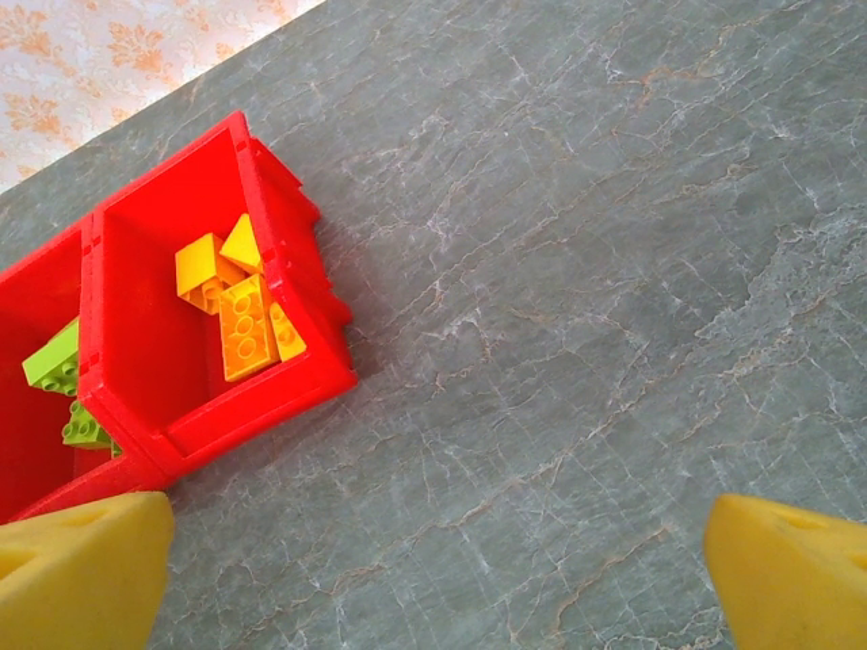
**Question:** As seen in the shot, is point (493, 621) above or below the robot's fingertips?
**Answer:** Below

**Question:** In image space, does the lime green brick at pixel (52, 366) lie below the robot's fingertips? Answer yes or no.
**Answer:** No

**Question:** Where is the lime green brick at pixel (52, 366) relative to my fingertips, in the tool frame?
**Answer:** Left by 24.1 centimeters, down by 9.6 centimeters and forward by 21.2 centimeters

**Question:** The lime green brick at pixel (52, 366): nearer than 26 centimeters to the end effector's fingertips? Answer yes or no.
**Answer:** No

